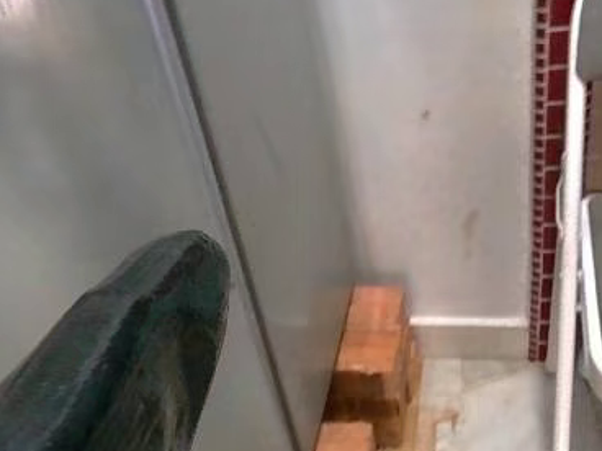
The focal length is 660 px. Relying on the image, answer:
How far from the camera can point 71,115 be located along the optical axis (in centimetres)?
50.7

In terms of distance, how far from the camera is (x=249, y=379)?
25.88 inches

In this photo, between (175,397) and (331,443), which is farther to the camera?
(331,443)

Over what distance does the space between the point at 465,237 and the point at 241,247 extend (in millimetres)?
551

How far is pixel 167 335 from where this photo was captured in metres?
0.079

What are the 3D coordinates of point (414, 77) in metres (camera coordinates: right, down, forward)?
(0.162, -0.210, 0.929)

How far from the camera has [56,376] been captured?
2.60 inches

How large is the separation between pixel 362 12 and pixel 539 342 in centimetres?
62.3

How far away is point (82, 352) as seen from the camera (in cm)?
6.9

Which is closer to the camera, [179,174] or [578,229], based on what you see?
[179,174]

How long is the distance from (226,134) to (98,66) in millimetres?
133

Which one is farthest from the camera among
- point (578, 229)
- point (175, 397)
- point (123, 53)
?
point (578, 229)

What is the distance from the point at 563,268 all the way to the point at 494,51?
0.319 m

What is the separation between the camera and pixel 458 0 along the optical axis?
2.827 ft

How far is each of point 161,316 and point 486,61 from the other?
88.9 centimetres

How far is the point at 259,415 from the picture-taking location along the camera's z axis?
0.688 meters

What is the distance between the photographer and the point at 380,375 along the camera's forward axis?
3.116ft

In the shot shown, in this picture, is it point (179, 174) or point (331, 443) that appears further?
point (331, 443)

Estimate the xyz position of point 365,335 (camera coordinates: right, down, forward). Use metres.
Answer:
(0.100, 0.169, 1.006)

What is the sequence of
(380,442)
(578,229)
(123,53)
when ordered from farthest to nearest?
(380,442) → (578,229) → (123,53)

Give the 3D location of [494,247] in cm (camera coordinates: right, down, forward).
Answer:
(31.6, 3.6, 105.2)

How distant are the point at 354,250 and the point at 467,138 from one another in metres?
0.271

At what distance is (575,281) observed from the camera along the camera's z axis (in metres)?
0.747
